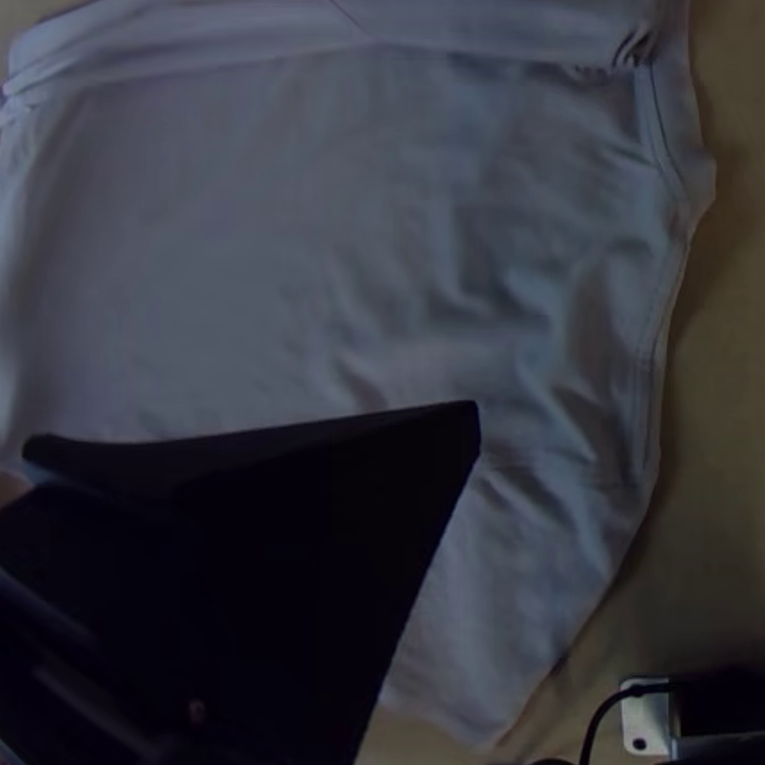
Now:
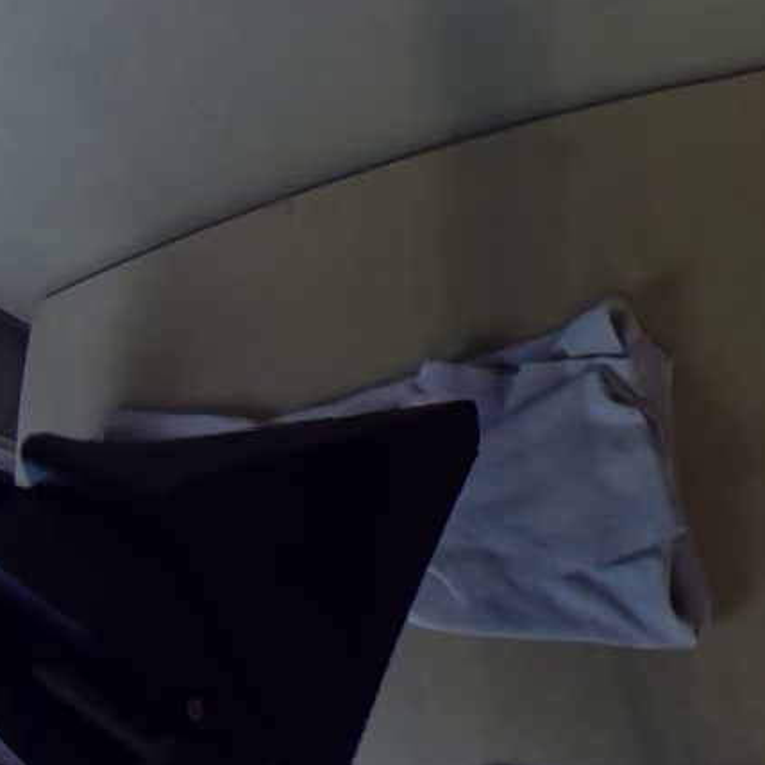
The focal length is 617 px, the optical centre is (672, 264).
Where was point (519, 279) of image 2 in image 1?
out of view
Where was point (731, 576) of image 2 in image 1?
[739, 159]
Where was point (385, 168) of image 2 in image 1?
out of view
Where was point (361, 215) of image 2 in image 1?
out of view
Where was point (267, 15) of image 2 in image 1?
out of view
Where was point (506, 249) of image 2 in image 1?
out of view
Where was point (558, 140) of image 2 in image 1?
out of view
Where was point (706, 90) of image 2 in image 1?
out of view
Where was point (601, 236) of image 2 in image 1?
out of view
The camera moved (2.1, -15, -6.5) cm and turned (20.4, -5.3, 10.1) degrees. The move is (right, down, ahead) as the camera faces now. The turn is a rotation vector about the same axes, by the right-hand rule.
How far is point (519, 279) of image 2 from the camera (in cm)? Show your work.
Match in image 1: out of view, so can't triangulate
Depth by eye ≈ 45.8 cm
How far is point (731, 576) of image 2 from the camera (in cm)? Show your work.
Match in image 1: (739, 159)
Lens distortion: too large to triangulate
Depth by eye ≈ 35.0 cm
